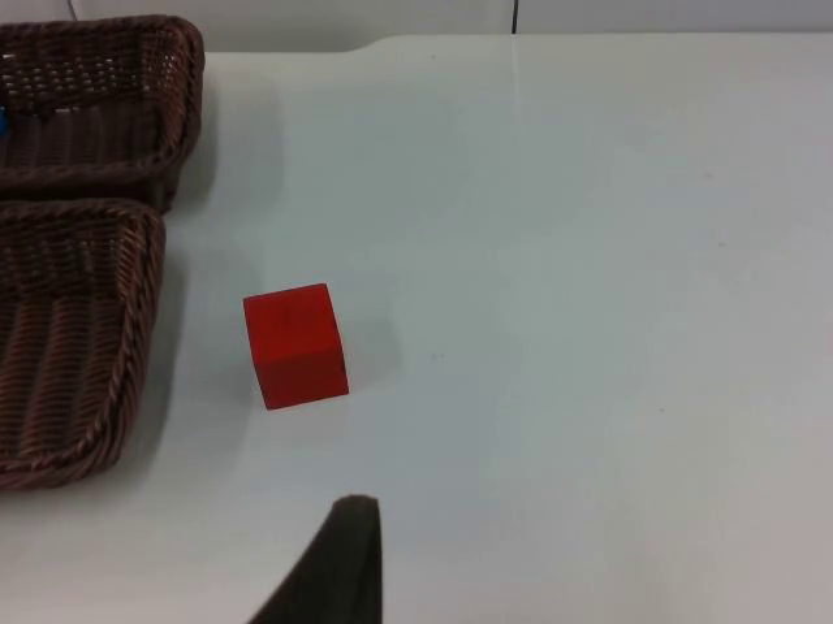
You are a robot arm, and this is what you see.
**For my lab report, what is the width of the red cube? [inches] Just the number.**
1.9

**Depth estimate for the red cube, please. [inches] Just the number.**
17.3

